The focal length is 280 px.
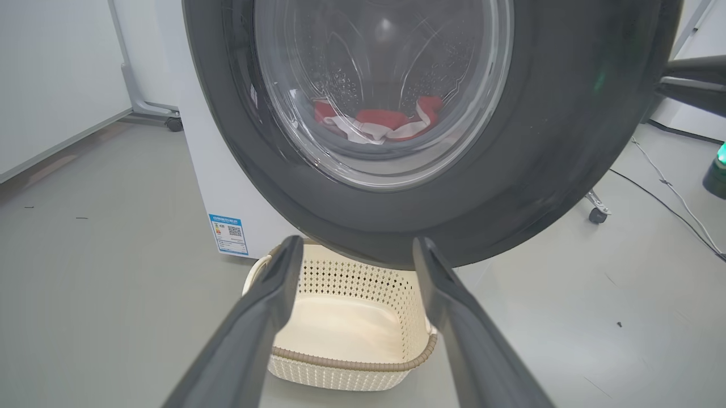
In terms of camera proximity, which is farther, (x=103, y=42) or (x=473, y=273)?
(x=103, y=42)

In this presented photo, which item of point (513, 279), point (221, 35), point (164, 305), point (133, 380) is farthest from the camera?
point (513, 279)

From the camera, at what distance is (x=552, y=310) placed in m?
0.636

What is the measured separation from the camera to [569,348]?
56.3cm

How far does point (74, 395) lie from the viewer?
0.387 meters

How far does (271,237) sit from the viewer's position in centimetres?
56.7

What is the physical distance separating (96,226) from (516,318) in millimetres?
1021

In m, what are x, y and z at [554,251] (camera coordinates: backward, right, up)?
(-0.809, 0.569, -0.102)

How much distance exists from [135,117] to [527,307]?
1.504m

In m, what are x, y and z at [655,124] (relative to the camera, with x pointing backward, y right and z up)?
(-2.183, 2.453, 0.779)

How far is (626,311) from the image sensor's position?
25.84 inches

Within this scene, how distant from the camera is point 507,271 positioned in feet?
2.362

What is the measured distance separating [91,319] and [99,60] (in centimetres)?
87.4

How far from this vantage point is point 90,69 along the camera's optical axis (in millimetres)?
833

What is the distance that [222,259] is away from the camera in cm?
63.5

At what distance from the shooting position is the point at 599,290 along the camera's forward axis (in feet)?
2.311

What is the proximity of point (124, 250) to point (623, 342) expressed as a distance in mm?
1142

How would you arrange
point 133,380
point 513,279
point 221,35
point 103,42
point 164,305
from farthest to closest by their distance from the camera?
1. point 103,42
2. point 513,279
3. point 164,305
4. point 133,380
5. point 221,35

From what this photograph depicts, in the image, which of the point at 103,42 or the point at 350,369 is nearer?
the point at 350,369

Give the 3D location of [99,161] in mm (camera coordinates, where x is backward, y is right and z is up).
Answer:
(-863, -857, 180)

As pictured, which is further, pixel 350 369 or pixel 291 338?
pixel 291 338

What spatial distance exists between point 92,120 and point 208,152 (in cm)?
80.5

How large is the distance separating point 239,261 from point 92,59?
34.02 inches
